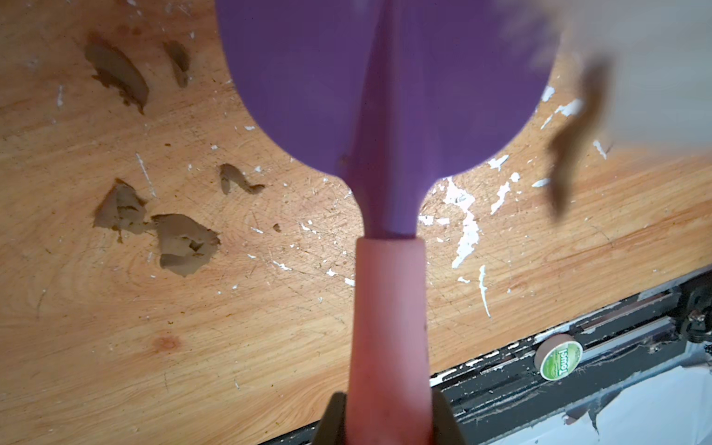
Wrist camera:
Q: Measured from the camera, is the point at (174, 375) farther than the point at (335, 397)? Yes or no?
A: yes
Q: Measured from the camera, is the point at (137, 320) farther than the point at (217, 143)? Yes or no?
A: yes
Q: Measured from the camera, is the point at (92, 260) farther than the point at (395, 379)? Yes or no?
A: yes
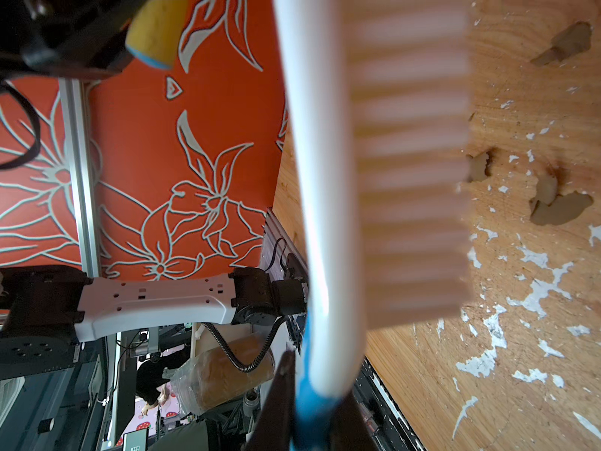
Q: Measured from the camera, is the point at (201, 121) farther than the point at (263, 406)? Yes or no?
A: yes
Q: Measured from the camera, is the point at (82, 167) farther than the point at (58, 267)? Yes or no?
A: yes
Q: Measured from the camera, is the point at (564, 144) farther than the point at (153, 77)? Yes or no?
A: no
